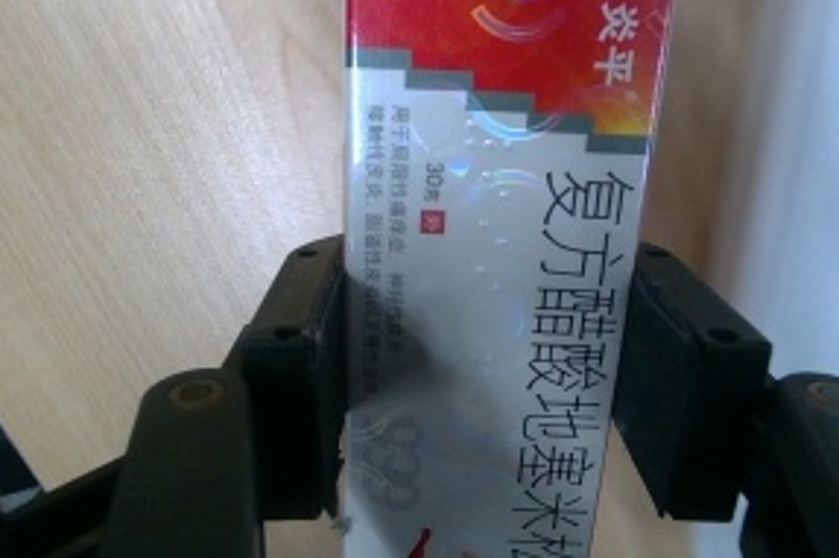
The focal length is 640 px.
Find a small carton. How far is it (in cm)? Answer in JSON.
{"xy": [510, 4], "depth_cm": 7.8}
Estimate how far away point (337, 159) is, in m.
0.16
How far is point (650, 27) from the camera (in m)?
0.08
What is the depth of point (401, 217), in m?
0.09
